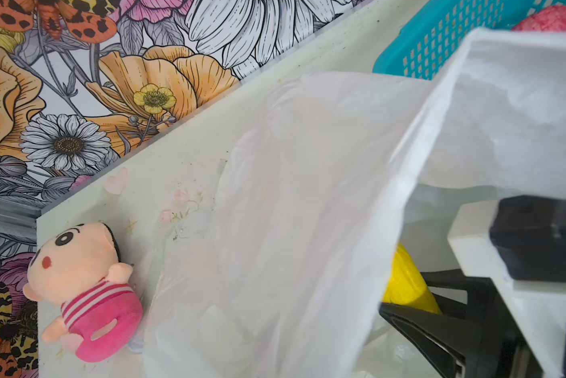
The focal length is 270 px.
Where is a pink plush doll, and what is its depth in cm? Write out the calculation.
Position in the image: (77, 272)
Edges: (59, 234), (108, 356)
Span in the image = √((108 - 59)² + (356 - 234)²) = 131 px
Real span ≈ 16.4 cm
Distance = focal length × real span / span in the image = 270 × 16.4 / 131 = 33.8 cm
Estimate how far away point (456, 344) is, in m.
0.16
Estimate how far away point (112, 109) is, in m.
0.45
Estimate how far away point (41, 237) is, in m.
0.50
